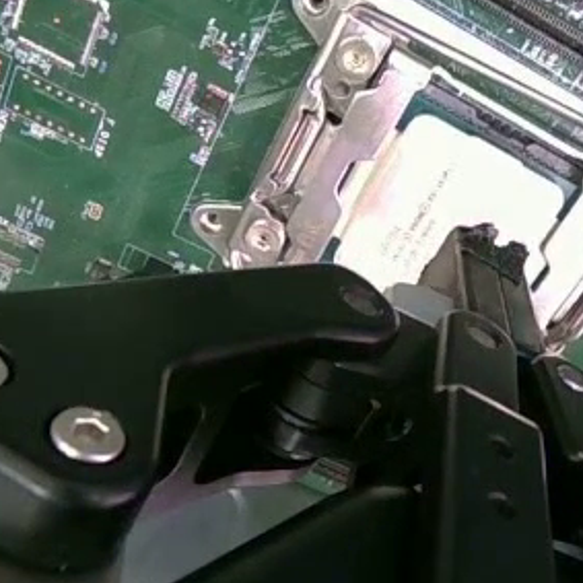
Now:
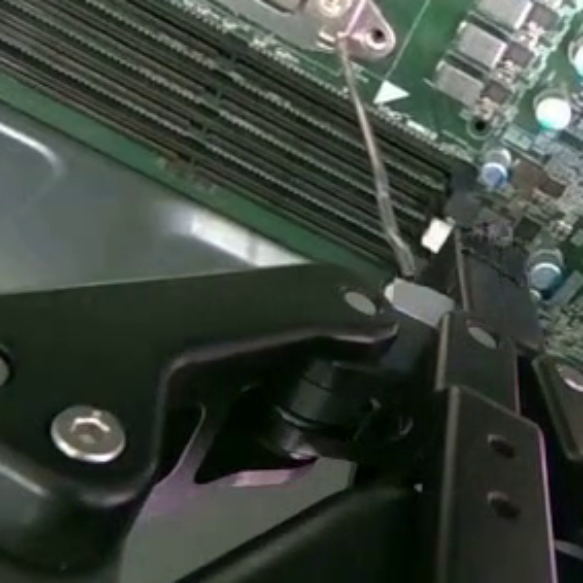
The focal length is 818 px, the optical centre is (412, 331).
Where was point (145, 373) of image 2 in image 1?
on the gripper
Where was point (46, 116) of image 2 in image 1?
hidden
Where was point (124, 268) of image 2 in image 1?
out of view
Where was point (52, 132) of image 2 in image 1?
hidden
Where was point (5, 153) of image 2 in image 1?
hidden
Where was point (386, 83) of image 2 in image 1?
hidden
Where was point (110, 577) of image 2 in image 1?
on the gripper
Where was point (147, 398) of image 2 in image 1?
on the gripper
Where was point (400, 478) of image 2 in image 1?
on the gripper
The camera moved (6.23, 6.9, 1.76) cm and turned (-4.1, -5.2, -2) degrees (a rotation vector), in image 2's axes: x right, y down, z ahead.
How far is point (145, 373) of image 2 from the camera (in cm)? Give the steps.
In image 1: it moves with the camera, so can't triangulate
Depth ≈ 8.2 cm
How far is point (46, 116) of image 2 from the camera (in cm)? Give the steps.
In image 1: hidden, so can't triangulate
Depth ≈ 21.0 cm
